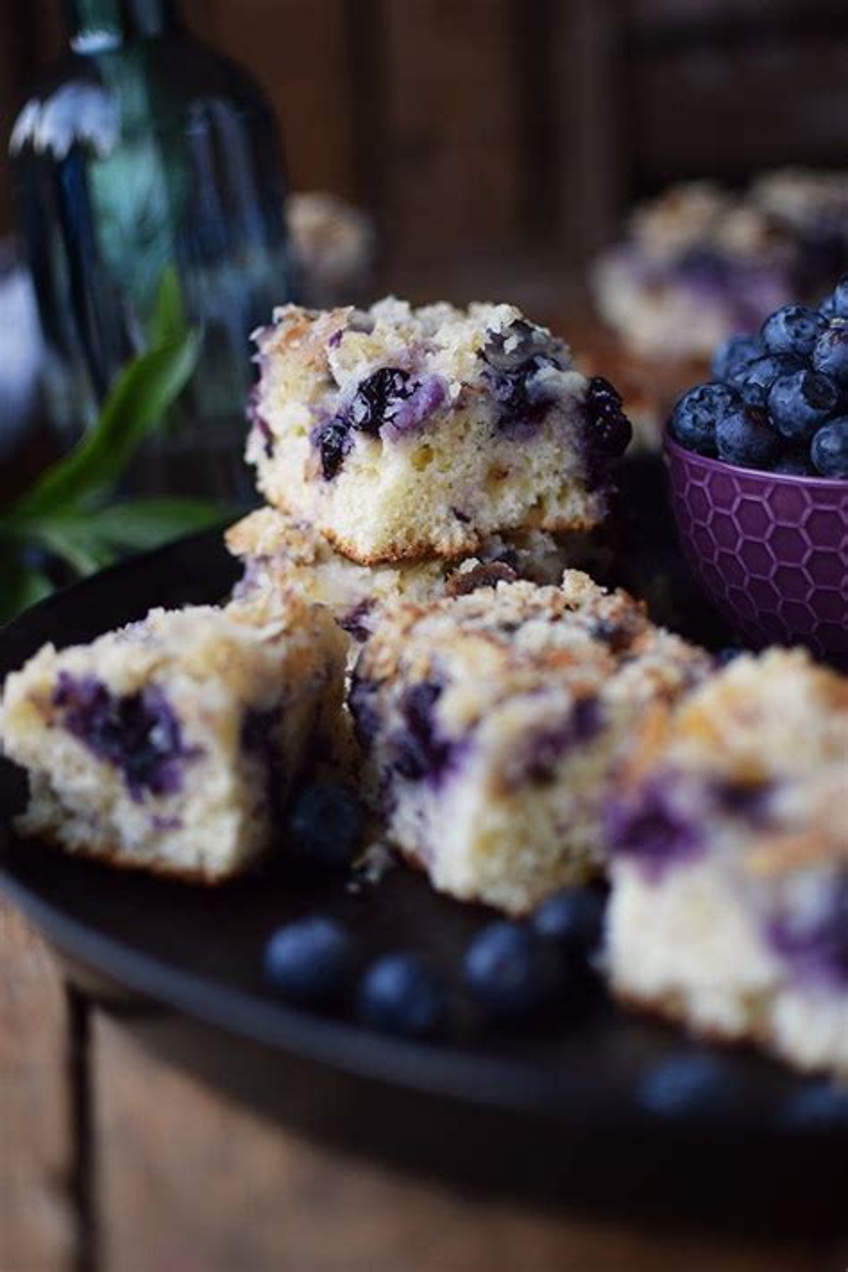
> How much is the width of the blueberry on plate at column 512, row 972?
Roughly 1.4 centimetres
> How much is the distance from the blueberry on plate at column 512, row 972 to the green leaf at column 115, row 428?
Roughly 24.5 centimetres
> depth of the green leaf at column 115, row 428
Roughly 55.4 centimetres
